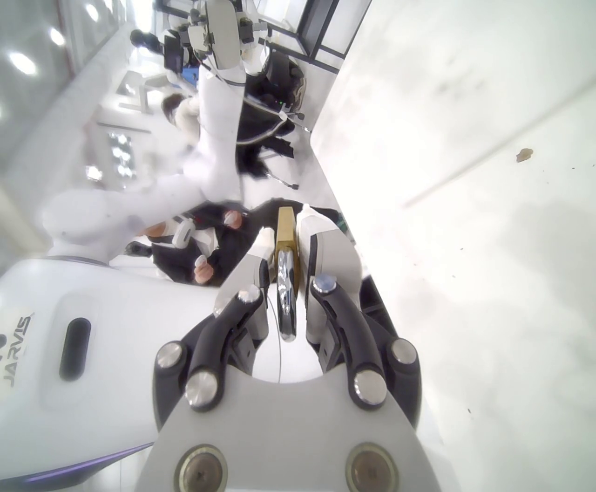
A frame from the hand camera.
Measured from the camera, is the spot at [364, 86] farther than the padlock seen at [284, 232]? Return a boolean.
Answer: true
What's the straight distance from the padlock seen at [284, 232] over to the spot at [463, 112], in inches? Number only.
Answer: 11.1
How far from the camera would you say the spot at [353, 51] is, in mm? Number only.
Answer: 447
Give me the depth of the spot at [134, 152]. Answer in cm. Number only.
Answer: 430.5
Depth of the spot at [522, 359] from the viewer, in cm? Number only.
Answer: 18.9
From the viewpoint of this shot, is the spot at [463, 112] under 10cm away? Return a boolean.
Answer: false
